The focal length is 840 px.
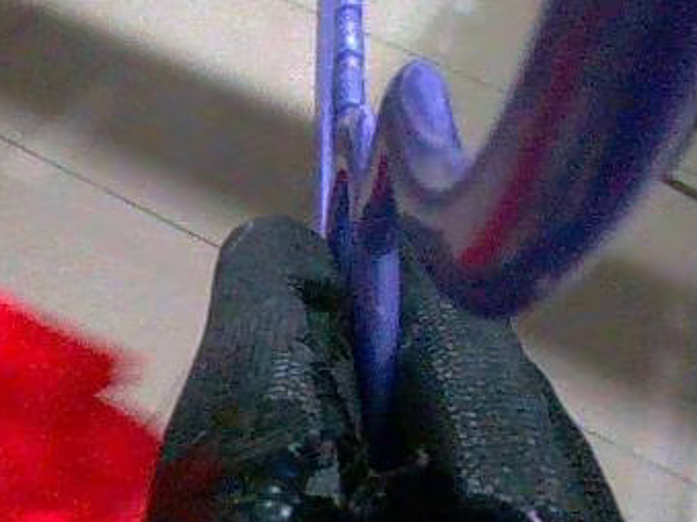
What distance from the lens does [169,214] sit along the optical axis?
100.7 centimetres

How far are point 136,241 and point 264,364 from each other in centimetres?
94.4

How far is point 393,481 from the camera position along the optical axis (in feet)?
0.211

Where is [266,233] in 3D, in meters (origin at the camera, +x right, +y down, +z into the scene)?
(-0.008, -0.003, 0.077)

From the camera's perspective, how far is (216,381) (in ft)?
0.208

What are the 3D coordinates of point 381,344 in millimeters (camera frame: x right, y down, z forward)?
(3, 7, 72)

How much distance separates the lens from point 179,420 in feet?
0.209

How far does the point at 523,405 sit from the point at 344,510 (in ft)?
0.052

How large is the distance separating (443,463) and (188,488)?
18mm

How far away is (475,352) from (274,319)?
0.016 metres

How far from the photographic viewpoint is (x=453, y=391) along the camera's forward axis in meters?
0.064

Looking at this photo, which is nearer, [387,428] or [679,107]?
[679,107]

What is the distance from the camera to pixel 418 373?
67 millimetres

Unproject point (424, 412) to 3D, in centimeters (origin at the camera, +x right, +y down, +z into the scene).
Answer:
(0.6, 1.1, 6.4)

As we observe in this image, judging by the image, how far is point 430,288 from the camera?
7.3 centimetres

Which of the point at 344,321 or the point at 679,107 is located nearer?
the point at 679,107

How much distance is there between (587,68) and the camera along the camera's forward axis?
0.151 ft

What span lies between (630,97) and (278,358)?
0.105 ft

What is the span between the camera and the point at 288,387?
0.061 meters

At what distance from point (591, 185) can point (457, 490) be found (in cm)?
2.3
